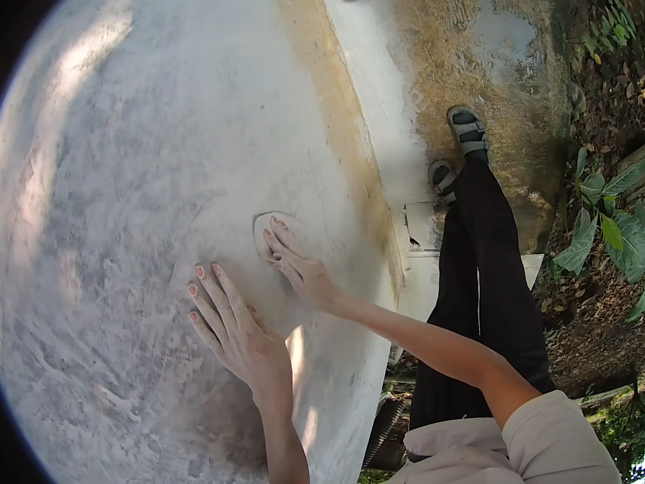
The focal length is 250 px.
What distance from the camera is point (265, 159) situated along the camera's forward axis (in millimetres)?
370

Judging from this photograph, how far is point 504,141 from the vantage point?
2.183 ft

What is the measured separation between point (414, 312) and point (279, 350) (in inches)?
58.42

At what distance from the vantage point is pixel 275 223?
0.38 m

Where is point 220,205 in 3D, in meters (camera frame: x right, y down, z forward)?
(-0.130, -0.046, 0.293)

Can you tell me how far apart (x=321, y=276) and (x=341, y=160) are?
1.202 feet

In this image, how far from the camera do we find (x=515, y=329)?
32.4 centimetres

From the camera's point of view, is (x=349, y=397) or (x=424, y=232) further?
(x=424, y=232)

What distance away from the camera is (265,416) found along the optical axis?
0.26 metres

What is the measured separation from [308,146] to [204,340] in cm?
39.6

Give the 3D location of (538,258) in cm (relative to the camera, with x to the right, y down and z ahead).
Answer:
(109.2, 8.1, 90.6)

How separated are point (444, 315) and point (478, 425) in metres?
0.28

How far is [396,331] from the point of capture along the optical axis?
0.34 metres

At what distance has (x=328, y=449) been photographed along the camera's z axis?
0.47 m

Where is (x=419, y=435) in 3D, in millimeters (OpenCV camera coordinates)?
(186, 406, 372)

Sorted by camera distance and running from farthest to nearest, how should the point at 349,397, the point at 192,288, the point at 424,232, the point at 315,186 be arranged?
the point at 424,232 → the point at 349,397 → the point at 315,186 → the point at 192,288

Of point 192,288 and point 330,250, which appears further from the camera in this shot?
point 330,250

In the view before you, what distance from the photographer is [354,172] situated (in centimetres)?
69.2

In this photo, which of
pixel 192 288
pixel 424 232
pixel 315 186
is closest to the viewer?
pixel 192 288

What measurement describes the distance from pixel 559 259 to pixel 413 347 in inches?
27.86

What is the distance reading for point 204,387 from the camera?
9.35 inches

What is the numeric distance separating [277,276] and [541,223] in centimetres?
113.2
